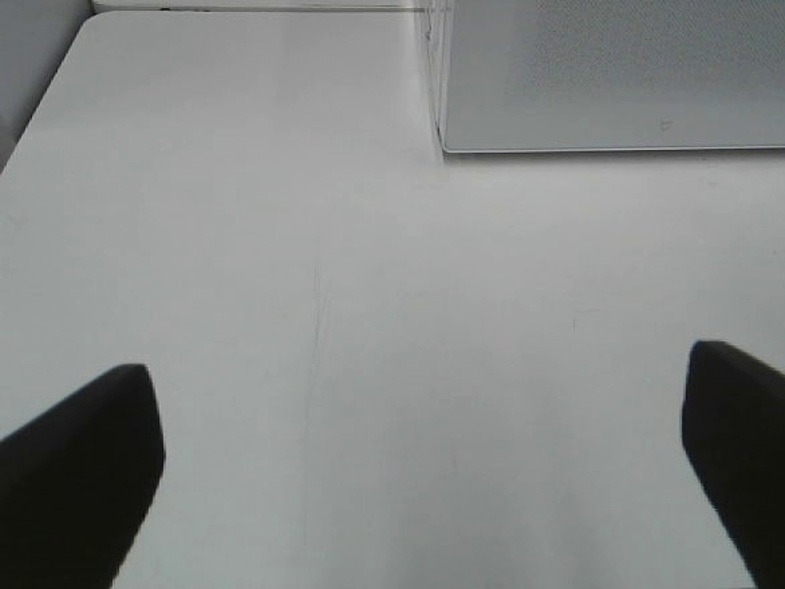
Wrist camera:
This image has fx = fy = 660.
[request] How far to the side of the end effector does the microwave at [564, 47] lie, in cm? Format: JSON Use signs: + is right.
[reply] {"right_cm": 10.1}
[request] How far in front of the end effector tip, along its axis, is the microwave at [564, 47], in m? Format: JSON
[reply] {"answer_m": 0.373}
